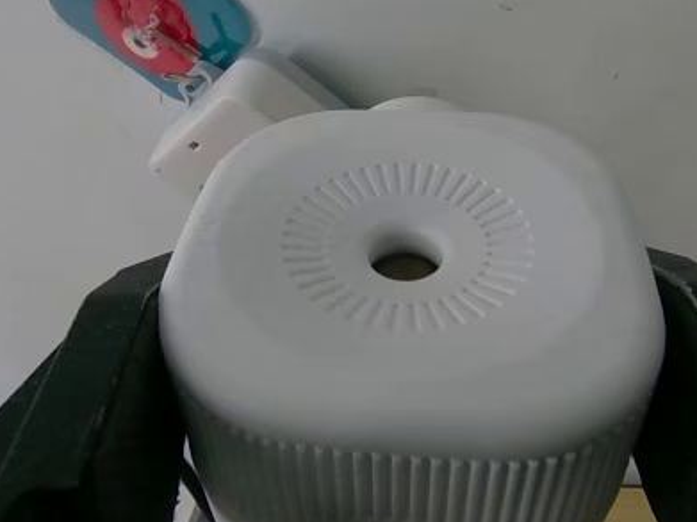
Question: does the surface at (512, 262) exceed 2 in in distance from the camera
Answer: yes

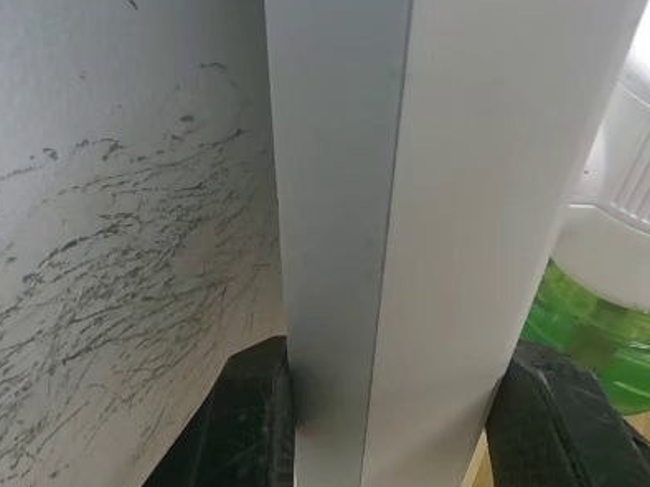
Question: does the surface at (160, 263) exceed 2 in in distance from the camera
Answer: yes

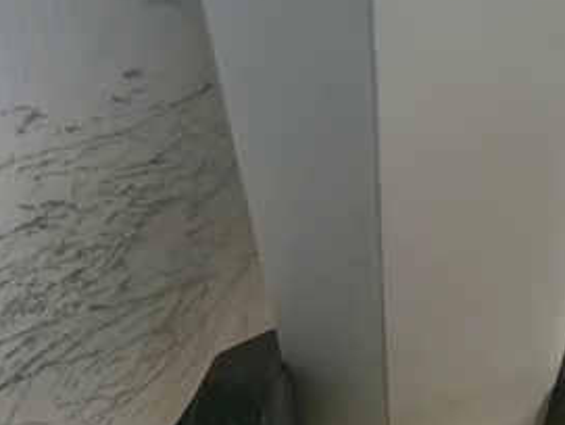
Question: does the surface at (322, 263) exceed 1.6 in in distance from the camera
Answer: yes

